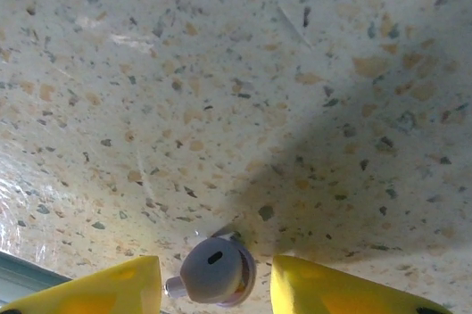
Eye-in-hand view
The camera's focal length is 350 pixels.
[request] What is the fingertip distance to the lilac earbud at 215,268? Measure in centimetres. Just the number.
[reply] 1.1
